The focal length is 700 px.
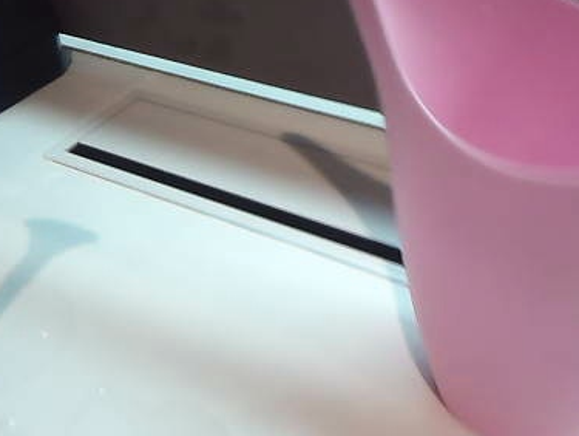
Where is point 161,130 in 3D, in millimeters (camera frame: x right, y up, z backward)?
(-110, 75, -609)

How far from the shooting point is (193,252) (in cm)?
48.6

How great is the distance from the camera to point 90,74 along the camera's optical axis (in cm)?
69.4

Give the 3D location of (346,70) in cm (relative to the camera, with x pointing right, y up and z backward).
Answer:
(4.6, 11.8, -56.4)

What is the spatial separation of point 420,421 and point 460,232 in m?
0.146

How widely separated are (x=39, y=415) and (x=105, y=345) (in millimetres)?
55

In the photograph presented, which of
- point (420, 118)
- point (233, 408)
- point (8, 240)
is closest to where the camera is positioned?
point (420, 118)

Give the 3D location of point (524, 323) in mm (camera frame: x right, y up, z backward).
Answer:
(94, -42, -278)

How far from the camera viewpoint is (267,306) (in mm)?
442

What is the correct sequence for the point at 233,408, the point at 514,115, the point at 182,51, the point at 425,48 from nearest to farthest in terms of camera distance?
the point at 425,48 → the point at 514,115 → the point at 233,408 → the point at 182,51

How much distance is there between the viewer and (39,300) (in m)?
0.460

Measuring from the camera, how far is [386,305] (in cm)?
43.6

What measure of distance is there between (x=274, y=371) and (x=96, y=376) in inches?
4.06

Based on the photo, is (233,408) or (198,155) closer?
(233,408)

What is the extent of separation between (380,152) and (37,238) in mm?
268

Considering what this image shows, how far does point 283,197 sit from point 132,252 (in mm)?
118

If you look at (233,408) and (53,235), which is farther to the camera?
(53,235)

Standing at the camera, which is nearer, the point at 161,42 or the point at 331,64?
the point at 331,64

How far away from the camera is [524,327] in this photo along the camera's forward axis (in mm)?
280

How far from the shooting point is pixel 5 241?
508 mm

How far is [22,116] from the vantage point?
643 mm

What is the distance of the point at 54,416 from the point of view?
38.9 cm

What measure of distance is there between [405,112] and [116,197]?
0.330 meters
